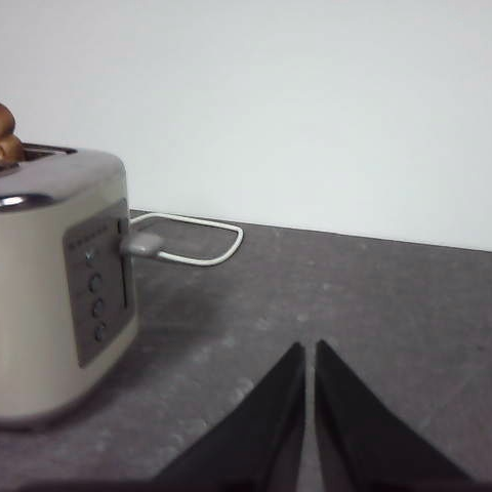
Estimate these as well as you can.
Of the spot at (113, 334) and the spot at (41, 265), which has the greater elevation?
spot at (41, 265)
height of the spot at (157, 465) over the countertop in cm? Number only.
0.0
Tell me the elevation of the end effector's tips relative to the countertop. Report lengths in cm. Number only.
19.2
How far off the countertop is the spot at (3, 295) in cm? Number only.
11.8
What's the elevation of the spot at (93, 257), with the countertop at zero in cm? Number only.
12.3
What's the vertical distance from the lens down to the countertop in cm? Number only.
26.6
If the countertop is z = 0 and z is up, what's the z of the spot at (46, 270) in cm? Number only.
12.9
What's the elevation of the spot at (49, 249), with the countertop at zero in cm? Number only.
14.2
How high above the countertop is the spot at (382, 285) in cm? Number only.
0.0
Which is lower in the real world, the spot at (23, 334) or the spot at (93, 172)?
spot at (23, 334)
